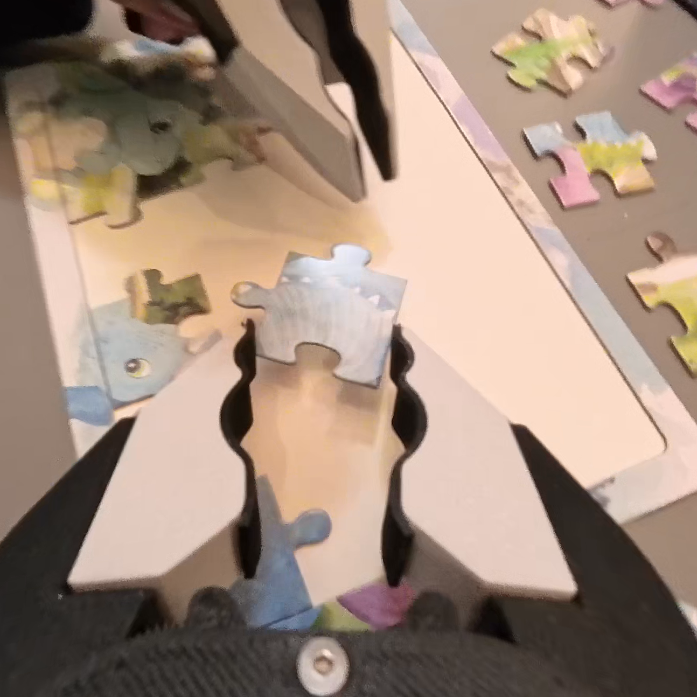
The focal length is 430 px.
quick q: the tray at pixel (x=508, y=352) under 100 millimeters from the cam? No
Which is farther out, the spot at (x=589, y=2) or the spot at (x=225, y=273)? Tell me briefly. Farther: the spot at (x=589, y=2)
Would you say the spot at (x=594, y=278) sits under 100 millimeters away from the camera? No
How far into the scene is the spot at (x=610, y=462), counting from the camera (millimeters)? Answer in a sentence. The camera is 161 millimeters from the spot at (x=610, y=462).
